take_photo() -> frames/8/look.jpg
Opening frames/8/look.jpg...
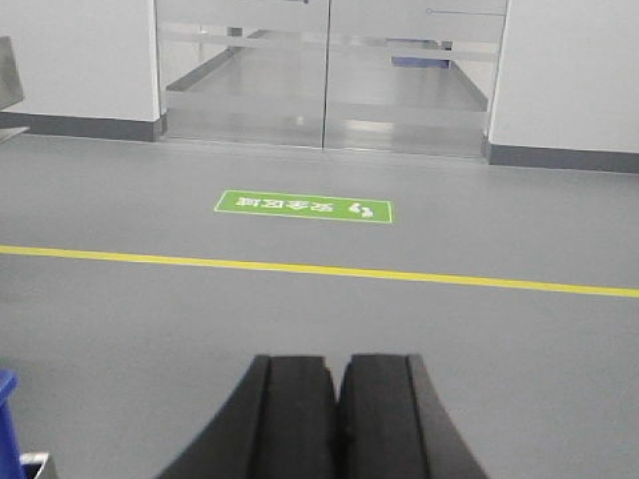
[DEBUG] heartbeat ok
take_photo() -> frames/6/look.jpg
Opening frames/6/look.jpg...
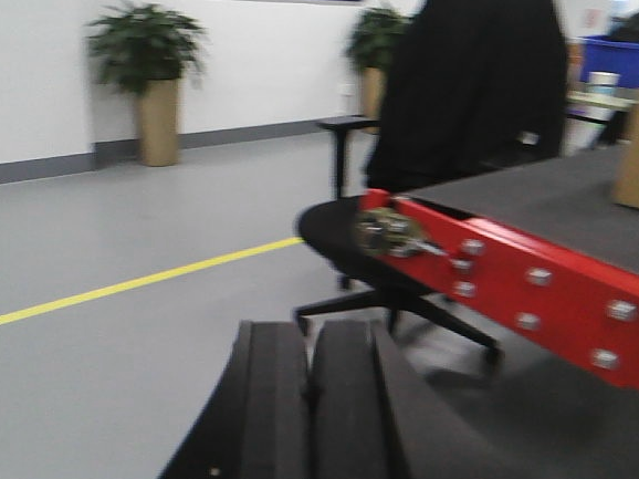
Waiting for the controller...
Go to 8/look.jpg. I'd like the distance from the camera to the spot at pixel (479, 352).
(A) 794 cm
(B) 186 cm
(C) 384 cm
B
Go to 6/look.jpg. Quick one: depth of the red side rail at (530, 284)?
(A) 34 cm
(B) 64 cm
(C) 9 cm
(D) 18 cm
B
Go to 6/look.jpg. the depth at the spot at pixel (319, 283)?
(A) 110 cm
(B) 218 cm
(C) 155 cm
B
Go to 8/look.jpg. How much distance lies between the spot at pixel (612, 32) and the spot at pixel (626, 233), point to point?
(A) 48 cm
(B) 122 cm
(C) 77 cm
B
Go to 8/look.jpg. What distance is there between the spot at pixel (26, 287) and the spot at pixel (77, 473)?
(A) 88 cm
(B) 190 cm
A
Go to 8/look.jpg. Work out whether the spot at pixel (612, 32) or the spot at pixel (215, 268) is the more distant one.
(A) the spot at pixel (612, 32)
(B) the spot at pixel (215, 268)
A
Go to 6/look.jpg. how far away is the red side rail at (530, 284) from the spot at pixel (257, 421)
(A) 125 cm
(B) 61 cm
B
